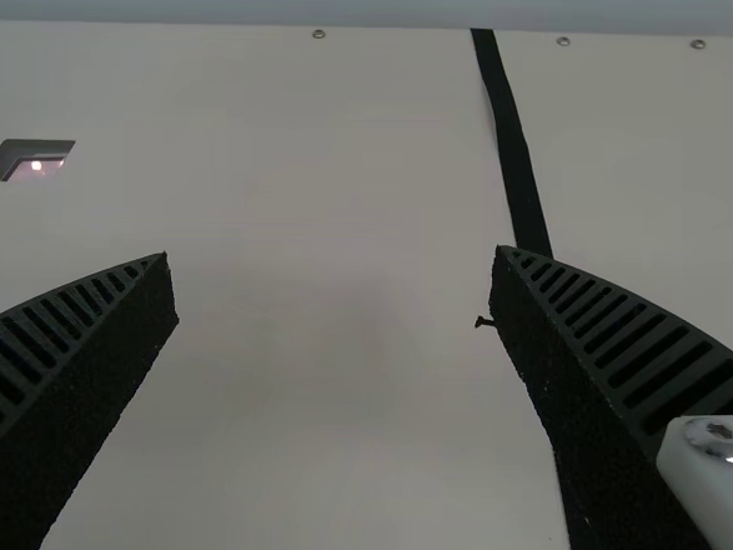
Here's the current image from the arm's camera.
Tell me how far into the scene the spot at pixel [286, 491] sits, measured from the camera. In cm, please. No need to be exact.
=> 25
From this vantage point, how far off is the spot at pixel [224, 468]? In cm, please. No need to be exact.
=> 26
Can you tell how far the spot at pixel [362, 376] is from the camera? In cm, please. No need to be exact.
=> 29
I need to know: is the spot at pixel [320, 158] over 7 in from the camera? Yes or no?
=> Yes
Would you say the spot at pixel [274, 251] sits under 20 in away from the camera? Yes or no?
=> Yes
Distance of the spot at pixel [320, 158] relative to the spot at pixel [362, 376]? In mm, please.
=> 193
